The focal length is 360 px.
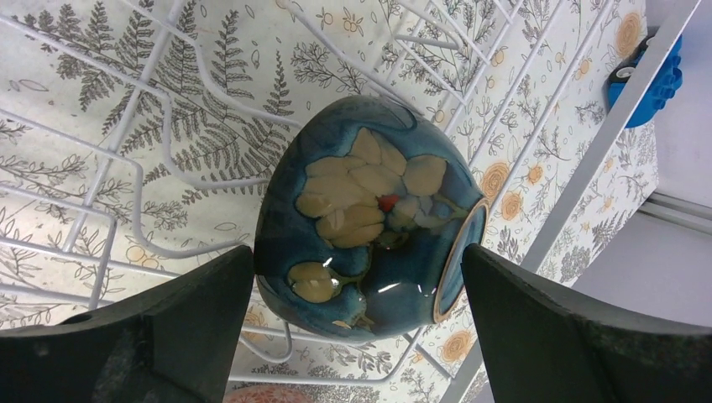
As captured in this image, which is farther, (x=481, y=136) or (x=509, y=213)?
(x=509, y=213)

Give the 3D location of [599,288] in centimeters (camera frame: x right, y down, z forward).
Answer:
(34.1, 11.7, 51.0)

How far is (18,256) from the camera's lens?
6.88 inches

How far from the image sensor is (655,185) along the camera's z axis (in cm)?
49.3

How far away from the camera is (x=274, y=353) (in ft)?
0.892

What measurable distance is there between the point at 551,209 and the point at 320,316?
0.334m

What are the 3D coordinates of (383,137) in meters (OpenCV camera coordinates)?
(0.009, -0.026, 0.139)

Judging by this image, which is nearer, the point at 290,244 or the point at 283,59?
the point at 290,244

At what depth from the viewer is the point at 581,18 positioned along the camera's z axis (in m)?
0.310

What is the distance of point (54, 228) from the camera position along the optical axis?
17.8 centimetres

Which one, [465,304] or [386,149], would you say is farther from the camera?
[465,304]

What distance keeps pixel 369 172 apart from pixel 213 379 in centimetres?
8.3

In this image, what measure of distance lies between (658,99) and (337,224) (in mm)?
382

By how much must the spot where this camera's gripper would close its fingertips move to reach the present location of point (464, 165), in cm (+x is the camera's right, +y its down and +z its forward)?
(4.5, -3.5, 0.5)

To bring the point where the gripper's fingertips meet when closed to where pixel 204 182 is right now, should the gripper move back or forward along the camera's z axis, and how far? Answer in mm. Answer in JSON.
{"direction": "forward", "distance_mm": 54}

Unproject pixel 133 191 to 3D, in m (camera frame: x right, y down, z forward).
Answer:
(-0.118, -0.008, 0.189)

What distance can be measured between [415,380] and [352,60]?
0.315m

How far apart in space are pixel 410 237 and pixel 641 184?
493 millimetres

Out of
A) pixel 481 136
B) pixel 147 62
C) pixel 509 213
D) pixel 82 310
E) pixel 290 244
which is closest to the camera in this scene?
pixel 290 244

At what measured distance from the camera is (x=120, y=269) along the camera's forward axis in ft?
0.653

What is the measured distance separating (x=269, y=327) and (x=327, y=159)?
6.84 inches

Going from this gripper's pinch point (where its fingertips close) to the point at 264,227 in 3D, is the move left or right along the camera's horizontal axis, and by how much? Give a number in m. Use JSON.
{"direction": "left", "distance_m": 0.035}

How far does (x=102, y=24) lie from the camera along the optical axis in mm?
160

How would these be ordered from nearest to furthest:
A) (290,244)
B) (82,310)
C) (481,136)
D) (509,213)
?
(290,244) → (82,310) → (481,136) → (509,213)

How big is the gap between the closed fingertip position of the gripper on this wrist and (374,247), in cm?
2.0

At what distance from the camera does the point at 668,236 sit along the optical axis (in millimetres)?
505

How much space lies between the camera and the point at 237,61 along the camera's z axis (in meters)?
0.192
